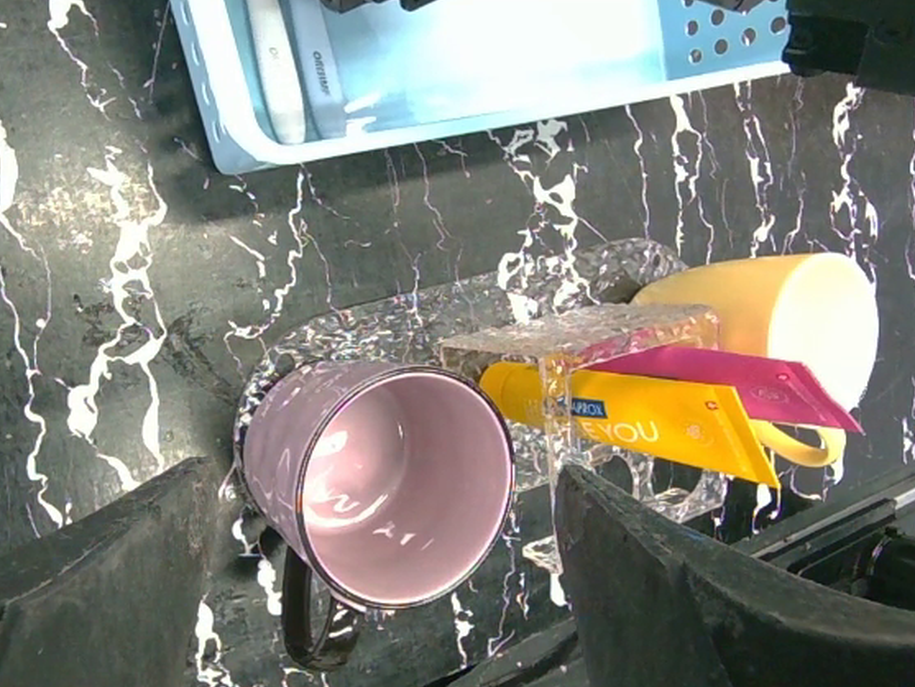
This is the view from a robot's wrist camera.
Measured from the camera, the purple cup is 0.327 metres away.
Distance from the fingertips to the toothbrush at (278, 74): 0.222 metres.
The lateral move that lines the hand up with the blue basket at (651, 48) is 0.146 metres to the right.
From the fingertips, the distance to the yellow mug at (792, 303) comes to 0.249 metres.
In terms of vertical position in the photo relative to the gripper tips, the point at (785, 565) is further down.
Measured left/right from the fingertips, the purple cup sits 0.007 metres to the left.
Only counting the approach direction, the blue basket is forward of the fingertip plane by 0.318 metres.
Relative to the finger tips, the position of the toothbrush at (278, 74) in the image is higher.
